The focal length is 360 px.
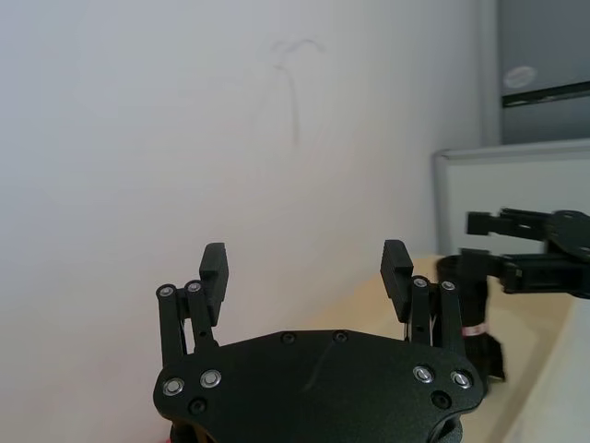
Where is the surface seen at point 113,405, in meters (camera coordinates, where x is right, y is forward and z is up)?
(-0.197, 0.388, -0.204)

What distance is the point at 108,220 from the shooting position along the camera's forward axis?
1.142 feet

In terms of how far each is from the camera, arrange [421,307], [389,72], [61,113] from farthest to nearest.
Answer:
[389,72] → [61,113] → [421,307]

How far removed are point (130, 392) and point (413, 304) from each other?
14.88 inches

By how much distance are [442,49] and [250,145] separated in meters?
0.511

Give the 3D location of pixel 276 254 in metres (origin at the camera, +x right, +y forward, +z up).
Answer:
(-0.028, 0.504, -0.053)

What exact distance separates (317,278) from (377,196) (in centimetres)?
18.4

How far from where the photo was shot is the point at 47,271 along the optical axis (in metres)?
0.323

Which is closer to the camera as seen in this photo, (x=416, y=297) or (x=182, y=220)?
(x=416, y=297)

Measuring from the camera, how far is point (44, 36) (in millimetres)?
292

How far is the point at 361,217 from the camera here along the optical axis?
0.619 meters

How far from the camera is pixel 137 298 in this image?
38.5 centimetres

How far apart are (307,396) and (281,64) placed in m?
0.433

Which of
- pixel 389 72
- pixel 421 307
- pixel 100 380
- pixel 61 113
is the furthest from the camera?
pixel 389 72

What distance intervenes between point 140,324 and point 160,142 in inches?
7.75

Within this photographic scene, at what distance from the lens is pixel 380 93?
602 mm

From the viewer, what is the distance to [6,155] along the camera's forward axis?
288mm

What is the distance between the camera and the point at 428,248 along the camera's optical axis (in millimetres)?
795

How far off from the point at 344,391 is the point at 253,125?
1.262 feet

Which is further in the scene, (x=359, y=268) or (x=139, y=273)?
(x=359, y=268)

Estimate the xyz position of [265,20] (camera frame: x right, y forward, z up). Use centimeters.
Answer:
(-3.6, 43.2, 23.3)

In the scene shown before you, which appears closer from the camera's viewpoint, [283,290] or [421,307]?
[421,307]

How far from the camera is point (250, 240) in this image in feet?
1.537
